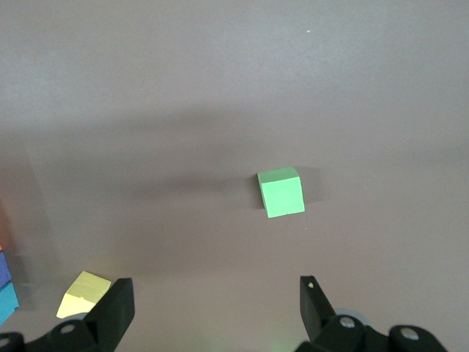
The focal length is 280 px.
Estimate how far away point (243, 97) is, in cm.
44.7
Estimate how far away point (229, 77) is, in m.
0.437
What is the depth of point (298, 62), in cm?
43.1
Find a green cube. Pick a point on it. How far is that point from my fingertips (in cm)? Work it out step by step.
Where the fingertips would meet: pixel (217, 280), depth: about 16.4 cm
Green cube: pixel (281, 183), depth: about 43.4 cm
Ahead = object depth - fingertip depth = 43.4 - 16.4 = 27.0 cm
Right of the fingertips: about 7.9 cm
Down from the fingertips: about -5.0 cm
Straight-line distance = sqrt(ahead^2 + right^2 + down^2) = sqrt(27.0^2 + 7.9^2 + (-5.0)^2) = 28.6 cm
